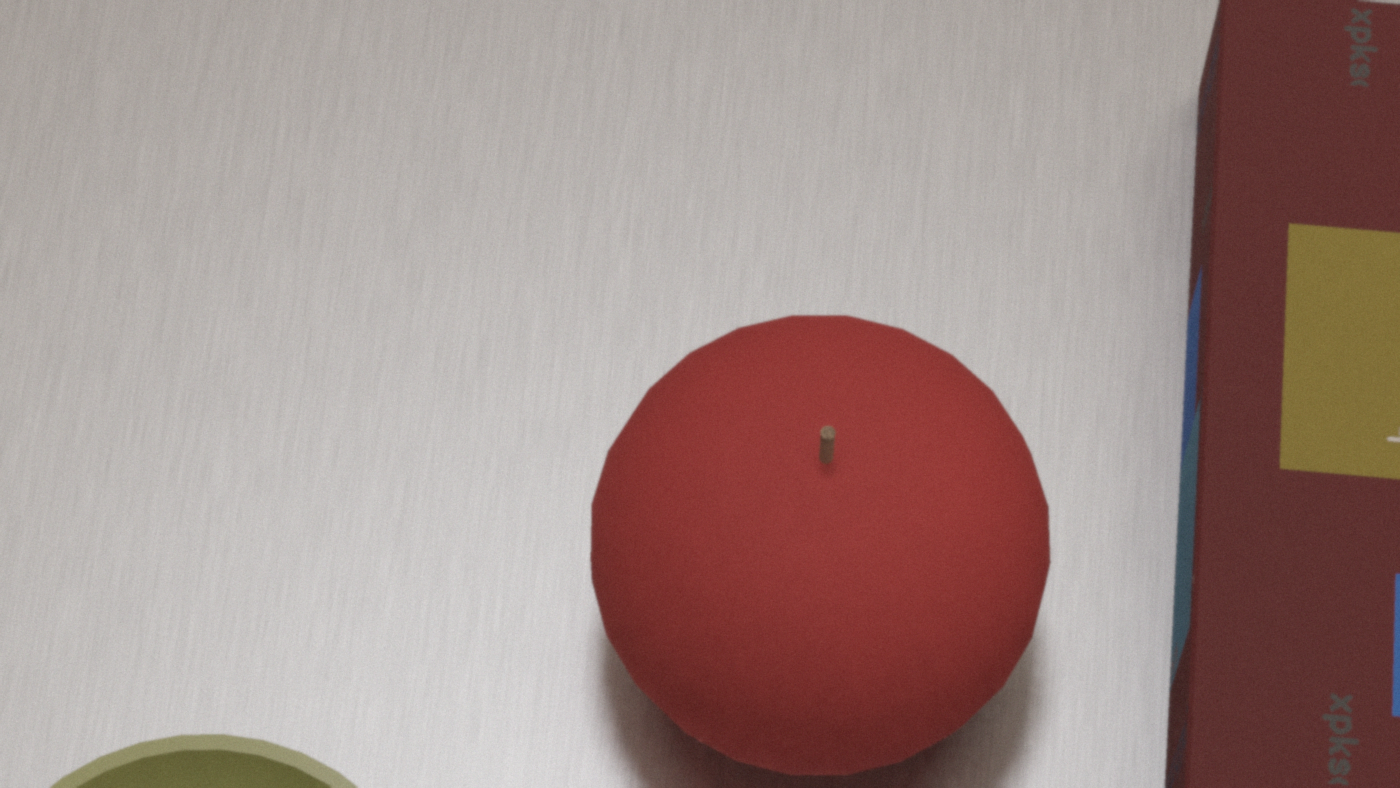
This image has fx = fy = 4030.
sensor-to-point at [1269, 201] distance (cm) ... 75.2
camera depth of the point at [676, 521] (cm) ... 69.4
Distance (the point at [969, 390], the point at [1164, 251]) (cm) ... 9.8
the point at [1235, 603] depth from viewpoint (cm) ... 71.8
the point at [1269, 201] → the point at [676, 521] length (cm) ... 13.8
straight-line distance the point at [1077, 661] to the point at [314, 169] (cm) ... 18.1
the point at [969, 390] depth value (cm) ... 71.0
